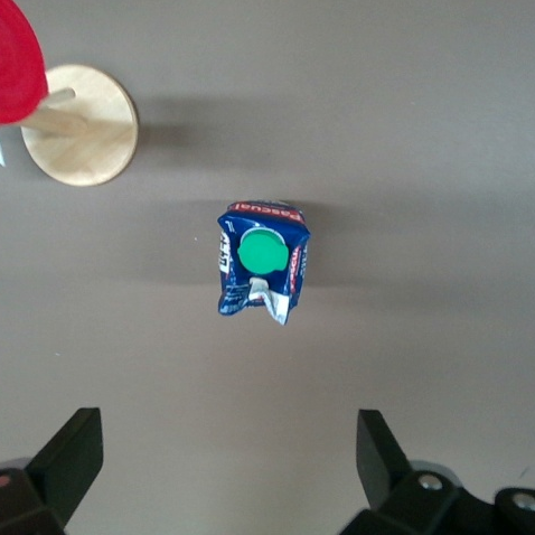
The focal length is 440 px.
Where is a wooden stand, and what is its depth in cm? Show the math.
Pixel: (82, 140)
Edges: (55, 178), (110, 77)
Apparent size = √((110 − 55)² + (178 − 77)²) = 115 px
Real size ≈ 12.4 cm
Depth = focal length × real size ÷ apparent size = 440 × 12.4 ÷ 115 = 47.4 cm
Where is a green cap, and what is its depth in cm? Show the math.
Pixel: (264, 252)
Edges: (237, 251), (288, 251)
Apparent size = 288 − 237 = 51 px
Real size ≈ 3.5 cm
Depth = focal length × real size ÷ apparent size = 440 × 3.5 ÷ 51 = 30.2 cm
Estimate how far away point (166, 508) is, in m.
0.580
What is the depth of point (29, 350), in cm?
53.3
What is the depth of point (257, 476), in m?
0.565
